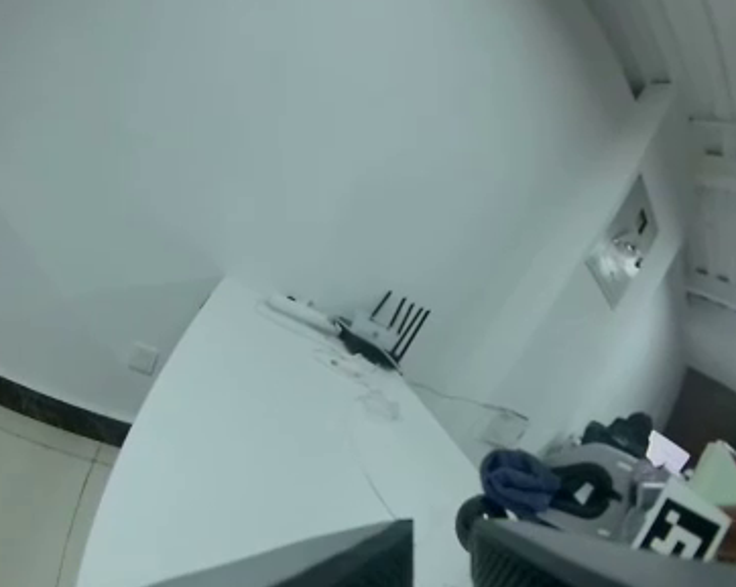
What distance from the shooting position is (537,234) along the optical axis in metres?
1.347

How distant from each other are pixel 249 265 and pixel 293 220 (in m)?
0.204

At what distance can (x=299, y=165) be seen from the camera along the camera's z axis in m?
1.000

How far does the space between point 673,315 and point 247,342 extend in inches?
139.45

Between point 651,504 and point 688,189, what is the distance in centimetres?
232.1

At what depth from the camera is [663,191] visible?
1.258 meters

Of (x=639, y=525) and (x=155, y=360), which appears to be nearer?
(x=639, y=525)

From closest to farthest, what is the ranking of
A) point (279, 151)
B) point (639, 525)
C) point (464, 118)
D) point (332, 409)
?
1. point (639, 525)
2. point (332, 409)
3. point (279, 151)
4. point (464, 118)

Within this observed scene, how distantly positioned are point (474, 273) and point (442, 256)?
0.184 metres

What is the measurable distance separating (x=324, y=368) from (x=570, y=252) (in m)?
1.192

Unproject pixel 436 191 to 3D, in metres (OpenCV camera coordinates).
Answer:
(0.245, -0.391, 1.156)

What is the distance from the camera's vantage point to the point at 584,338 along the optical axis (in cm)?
135.4

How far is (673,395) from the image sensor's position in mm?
2654

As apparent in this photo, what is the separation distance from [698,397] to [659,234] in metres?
3.204

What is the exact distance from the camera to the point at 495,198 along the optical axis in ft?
4.046

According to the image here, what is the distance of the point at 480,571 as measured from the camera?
71 mm

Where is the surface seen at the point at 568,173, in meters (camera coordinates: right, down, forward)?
(0.935, -0.638, 1.311)

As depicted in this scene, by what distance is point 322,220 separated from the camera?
1067 mm

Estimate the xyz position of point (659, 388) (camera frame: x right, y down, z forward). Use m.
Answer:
(3.271, 0.916, 2.390)

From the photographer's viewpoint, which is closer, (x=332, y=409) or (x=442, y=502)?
(x=442, y=502)

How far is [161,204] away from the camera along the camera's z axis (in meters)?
0.896

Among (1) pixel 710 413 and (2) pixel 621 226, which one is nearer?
(2) pixel 621 226

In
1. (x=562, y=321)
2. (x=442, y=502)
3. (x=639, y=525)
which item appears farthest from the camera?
(x=562, y=321)
